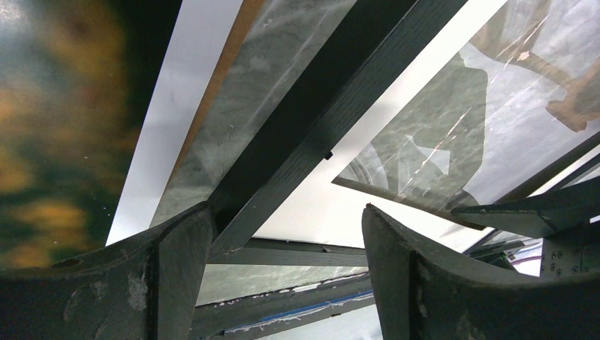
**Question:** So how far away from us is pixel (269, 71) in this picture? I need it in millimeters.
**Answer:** about 122 millimetres

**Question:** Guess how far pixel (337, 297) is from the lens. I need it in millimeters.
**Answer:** about 379 millimetres

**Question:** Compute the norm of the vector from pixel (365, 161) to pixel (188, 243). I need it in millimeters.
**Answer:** about 118 millimetres

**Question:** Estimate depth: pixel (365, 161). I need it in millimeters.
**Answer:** about 192 millimetres

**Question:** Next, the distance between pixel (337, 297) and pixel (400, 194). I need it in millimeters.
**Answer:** about 197 millimetres

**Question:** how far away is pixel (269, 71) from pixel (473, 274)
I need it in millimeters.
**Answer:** about 98 millimetres

